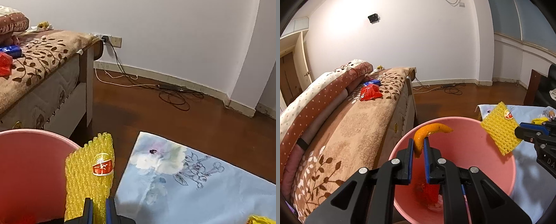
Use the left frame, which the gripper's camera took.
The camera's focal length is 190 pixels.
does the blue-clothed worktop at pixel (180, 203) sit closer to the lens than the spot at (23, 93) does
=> Yes.
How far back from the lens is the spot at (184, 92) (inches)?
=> About 62.6 in.
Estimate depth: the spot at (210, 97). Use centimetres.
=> About 164.5 cm.
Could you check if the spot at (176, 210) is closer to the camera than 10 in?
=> Yes.
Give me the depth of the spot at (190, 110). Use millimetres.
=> About 1397 mm.
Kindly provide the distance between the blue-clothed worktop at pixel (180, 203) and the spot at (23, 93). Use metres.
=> About 0.406 m.
